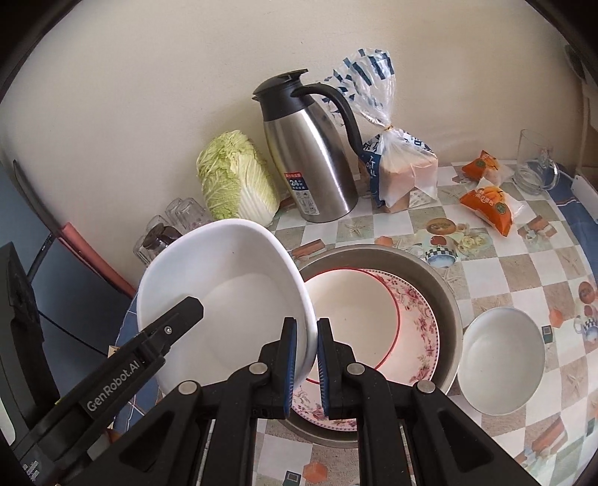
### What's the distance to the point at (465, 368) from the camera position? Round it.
around 18 cm

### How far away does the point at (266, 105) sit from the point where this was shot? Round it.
around 29 cm

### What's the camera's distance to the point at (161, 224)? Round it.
around 48 cm

